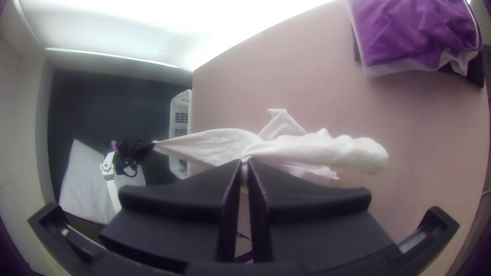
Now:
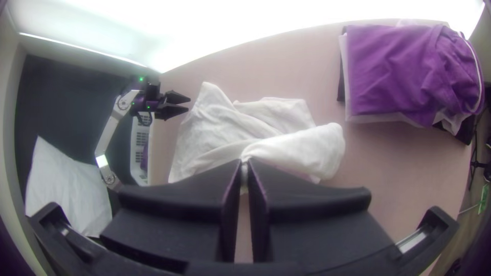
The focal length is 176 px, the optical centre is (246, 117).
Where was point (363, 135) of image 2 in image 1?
[382, 88]
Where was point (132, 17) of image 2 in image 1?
[160, 18]
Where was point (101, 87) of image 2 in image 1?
[133, 92]
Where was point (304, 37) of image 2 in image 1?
[318, 13]
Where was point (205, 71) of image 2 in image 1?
[235, 58]
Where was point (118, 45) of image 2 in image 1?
[148, 48]
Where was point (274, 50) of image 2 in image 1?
[295, 29]
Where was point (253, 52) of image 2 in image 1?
[276, 33]
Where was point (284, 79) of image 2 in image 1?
[306, 51]
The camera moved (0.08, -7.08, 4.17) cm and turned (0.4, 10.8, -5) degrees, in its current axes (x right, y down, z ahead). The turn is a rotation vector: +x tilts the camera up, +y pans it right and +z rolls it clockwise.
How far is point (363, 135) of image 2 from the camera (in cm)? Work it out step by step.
Match in image 1: (382, 88)
Lens distortion: too large to triangulate
Depth ≈ 28.7 cm
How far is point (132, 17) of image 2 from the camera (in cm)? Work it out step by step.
Match in image 1: (160, 18)
Lens distortion: too large to triangulate
Depth ≈ 51.6 cm
